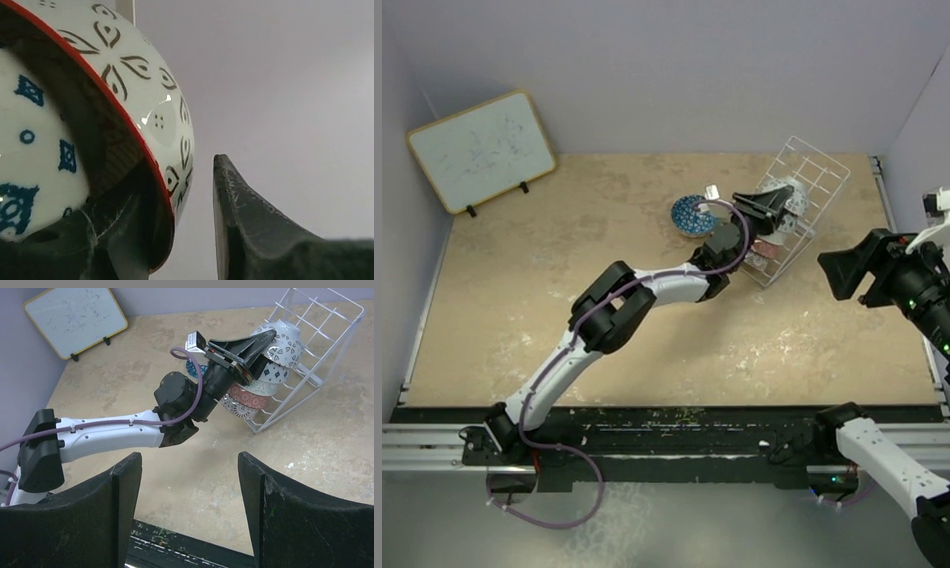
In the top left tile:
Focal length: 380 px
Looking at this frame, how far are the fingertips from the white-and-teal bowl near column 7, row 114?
About 8.3 cm.
